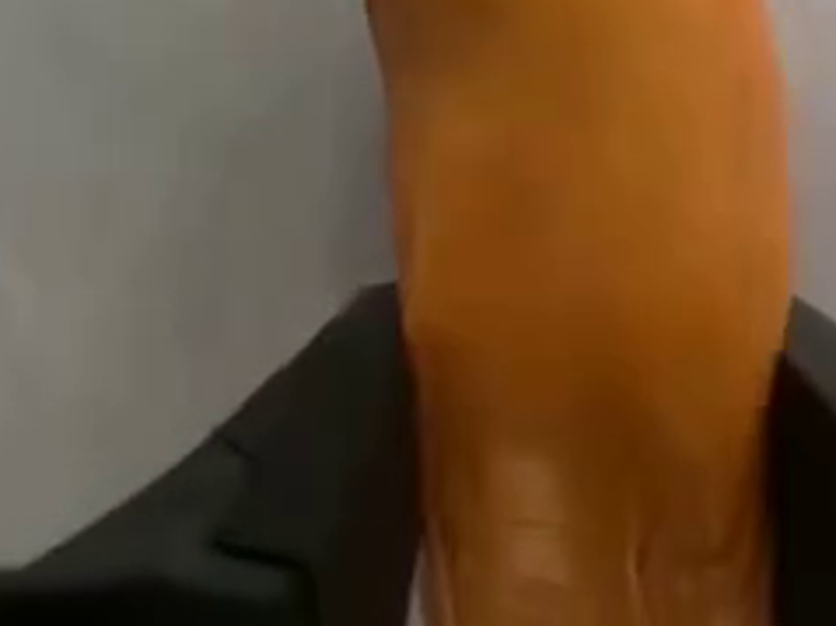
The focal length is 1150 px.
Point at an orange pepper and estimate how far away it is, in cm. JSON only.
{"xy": [589, 176], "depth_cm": 8.4}
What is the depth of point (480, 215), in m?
0.087
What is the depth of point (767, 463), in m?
0.089
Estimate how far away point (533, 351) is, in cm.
8.7
